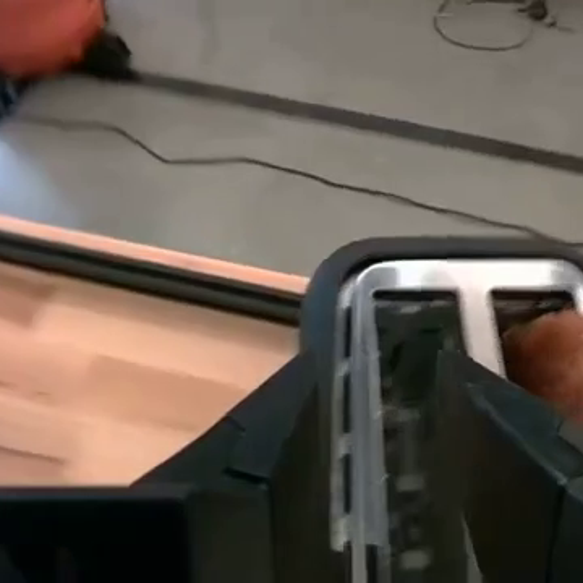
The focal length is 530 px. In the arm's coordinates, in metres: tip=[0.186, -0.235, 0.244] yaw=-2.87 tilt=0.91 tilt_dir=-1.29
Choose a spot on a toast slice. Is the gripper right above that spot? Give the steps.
Toast slice: pixel (557, 360)
Where the gripper would land: (380, 461)
Gap right in the image ≈ 0.064 m
Gap up in the image ≈ 0.035 m
Image right, in the arm's axes = (cos(yaw), sin(yaw)) = (cos(-2.87), sin(-2.87)) = (-0.963, -0.268)
Image up, in the arm's axes = (-sin(yaw), cos(yaw)) = (0.268, -0.963)
Move = gap right × image right + gap up × image up = 0.064 × (-0.963, -0.268) + 0.035 × (0.268, -0.963) = (-0.052, -0.051) m
Target = tip + move = (0.186, -0.235) + (-0.052, -0.051) = (0.134, -0.286) m
Length of the move = √((-0.052)² + (-0.051)²) = 0.073 m
Lined up (within 0.02 m)? 0.073 ≥ 0.02, so no
